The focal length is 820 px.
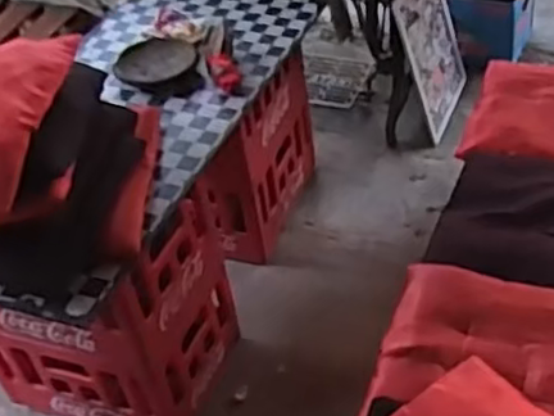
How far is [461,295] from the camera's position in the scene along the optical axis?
1330 millimetres

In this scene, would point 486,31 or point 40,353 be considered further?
point 486,31

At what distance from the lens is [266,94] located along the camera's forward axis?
1.717 m

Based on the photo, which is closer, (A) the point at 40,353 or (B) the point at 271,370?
(A) the point at 40,353

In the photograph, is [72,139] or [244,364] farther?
[244,364]

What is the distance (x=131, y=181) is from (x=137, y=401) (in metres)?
0.405

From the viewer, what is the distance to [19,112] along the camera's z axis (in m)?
1.169

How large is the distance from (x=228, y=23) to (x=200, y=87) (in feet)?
0.656

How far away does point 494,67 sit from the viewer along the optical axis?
1.658m

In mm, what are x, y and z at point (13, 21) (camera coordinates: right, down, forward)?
(-638, -458, 2111)

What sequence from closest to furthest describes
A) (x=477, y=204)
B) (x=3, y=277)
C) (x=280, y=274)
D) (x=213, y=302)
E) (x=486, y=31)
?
(x=3, y=277)
(x=477, y=204)
(x=213, y=302)
(x=280, y=274)
(x=486, y=31)

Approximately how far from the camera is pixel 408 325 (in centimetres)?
130.2

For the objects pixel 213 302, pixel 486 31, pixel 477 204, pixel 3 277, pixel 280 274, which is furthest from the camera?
pixel 486 31

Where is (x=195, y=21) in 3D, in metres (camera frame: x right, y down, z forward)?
(-0.159, -0.372, 1.664)

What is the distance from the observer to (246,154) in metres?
1.690

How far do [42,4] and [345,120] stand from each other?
0.813 m

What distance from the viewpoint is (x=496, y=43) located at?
2.125m

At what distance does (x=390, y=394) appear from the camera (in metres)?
1.218

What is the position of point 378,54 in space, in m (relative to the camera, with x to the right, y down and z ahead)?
(0.255, -0.385, 2.039)

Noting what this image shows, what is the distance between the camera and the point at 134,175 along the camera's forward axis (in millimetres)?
1389

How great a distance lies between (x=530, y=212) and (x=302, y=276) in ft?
1.952

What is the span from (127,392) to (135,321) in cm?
19.2

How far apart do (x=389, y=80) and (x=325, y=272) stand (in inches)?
23.45
